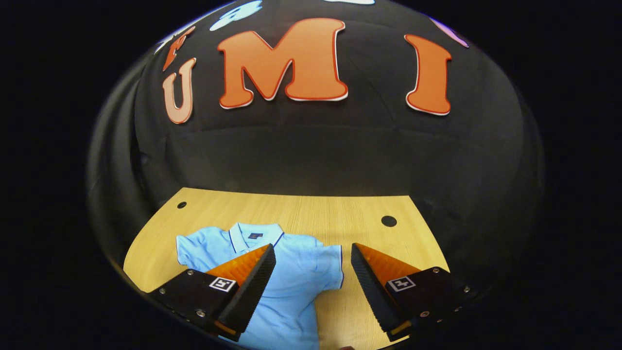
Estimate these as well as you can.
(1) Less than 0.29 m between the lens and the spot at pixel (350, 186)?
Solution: no
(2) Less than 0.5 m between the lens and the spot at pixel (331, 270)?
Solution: yes
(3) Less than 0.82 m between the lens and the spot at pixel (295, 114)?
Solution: yes
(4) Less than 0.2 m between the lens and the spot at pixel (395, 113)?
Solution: no
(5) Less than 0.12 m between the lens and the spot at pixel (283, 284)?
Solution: no
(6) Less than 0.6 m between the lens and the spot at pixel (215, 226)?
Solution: yes
